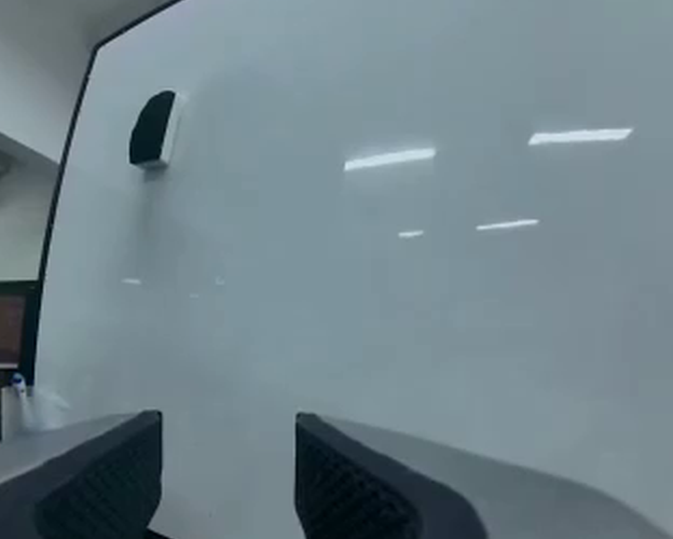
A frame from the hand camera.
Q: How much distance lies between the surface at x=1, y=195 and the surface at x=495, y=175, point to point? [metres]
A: 4.340 metres
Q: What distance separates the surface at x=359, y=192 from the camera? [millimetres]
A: 336 millimetres
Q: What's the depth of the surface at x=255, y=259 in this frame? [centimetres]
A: 33.5 centimetres
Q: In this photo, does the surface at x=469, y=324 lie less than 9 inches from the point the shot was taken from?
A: No
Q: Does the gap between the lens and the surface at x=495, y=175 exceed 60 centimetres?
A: No
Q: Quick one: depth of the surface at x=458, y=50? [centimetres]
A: 35.3 centimetres
